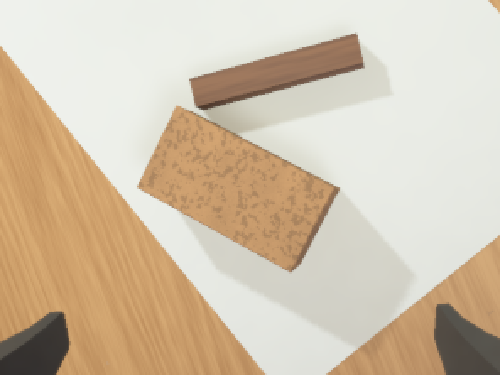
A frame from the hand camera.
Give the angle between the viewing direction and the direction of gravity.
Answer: ~14°
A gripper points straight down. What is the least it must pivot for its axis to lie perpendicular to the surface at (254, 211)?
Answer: ~0°
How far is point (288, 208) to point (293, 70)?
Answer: ~4 inches
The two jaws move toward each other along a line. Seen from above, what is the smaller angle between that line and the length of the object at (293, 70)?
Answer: ~12°
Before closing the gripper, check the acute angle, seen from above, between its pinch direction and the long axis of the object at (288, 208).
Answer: ~29°
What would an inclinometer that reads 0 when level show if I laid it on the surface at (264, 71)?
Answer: ~0°
